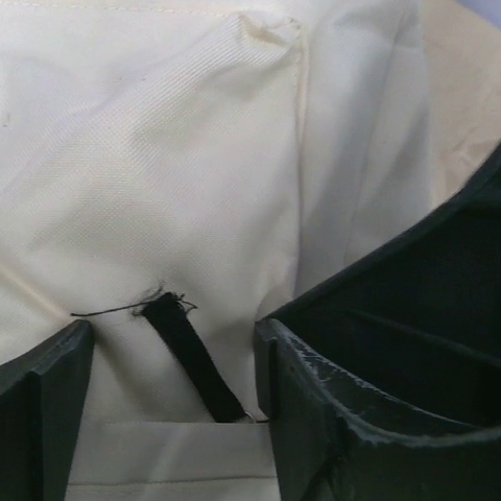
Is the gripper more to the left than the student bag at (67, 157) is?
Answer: No.
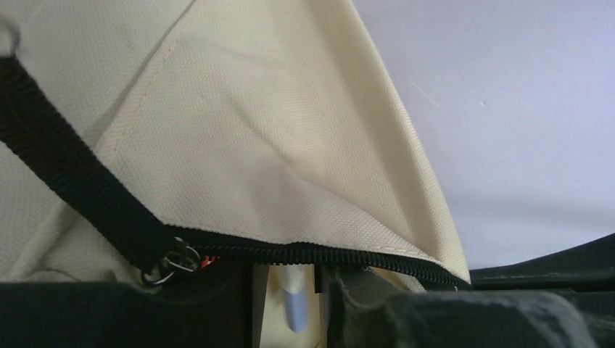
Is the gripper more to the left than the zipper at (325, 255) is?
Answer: Yes.
